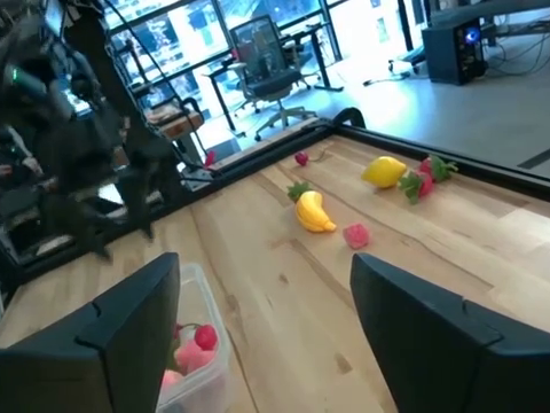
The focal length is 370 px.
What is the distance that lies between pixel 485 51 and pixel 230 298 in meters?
3.782

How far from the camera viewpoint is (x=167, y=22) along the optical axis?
3.172m

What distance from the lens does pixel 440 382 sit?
73 millimetres

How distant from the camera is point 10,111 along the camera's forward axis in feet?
1.017

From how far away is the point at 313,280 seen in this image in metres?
0.429

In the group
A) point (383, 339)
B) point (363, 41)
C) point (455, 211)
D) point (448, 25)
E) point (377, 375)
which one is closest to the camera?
point (383, 339)

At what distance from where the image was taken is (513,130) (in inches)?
89.31

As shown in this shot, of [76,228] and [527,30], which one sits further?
[527,30]

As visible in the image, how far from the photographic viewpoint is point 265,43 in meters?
3.344

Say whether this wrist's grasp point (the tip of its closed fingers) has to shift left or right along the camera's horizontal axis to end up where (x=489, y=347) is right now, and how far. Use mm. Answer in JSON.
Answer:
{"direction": "right", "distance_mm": 33}

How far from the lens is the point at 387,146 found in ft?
2.184

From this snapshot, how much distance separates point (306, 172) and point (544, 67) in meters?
3.114

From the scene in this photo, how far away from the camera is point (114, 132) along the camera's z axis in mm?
339

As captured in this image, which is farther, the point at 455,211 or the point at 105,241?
the point at 105,241

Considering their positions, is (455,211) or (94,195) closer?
(94,195)

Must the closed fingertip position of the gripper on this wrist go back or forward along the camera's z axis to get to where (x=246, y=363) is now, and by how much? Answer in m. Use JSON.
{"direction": "forward", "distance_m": 0.246}

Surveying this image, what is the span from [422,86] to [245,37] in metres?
1.695

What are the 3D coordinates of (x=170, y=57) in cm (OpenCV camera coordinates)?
(-94.3, -133.1, 325.7)

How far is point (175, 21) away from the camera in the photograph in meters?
3.189

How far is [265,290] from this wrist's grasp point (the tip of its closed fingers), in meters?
0.341

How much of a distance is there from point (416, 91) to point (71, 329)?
12.588 feet

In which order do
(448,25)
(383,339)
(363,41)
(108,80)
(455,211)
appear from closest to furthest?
(383,339)
(455,211)
(108,80)
(448,25)
(363,41)

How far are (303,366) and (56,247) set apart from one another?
2.200 ft

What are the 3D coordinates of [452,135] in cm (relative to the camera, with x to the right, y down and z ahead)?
(112.5, -45.0, 247.4)

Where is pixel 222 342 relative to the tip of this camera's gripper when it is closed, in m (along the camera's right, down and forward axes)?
(-0.047, 0.100, 0.212)

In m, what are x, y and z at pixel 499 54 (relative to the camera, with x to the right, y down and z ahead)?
(1.977, -1.348, 3.461)

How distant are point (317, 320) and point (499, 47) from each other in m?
4.002
